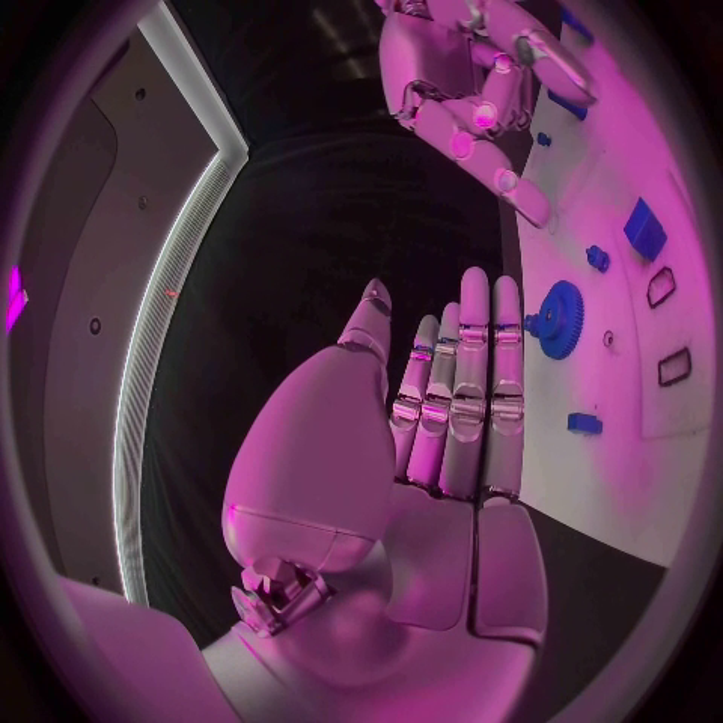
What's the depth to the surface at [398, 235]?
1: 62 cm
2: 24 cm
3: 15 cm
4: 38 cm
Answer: 1: 62 cm
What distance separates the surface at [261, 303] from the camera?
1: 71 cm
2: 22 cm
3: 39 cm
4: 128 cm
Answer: 1: 71 cm
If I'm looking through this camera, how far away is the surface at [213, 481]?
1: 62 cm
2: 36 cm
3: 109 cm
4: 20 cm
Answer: 1: 62 cm
